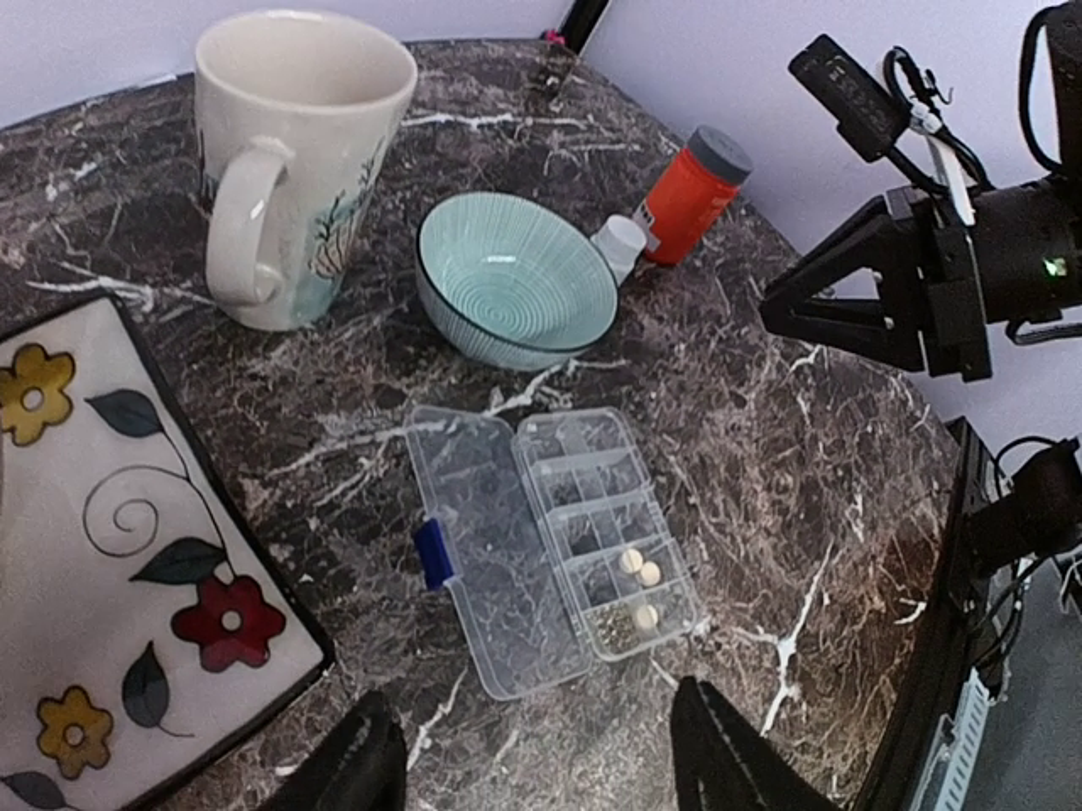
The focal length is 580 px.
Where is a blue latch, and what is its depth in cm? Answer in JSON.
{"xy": [430, 536], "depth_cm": 22.1}
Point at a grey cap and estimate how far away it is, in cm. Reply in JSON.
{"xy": [715, 151], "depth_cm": 36.2}
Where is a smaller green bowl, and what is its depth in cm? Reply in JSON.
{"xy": [516, 288], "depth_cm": 34.0}
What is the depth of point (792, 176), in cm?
61.7
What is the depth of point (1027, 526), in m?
0.38
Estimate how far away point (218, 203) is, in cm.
15.9
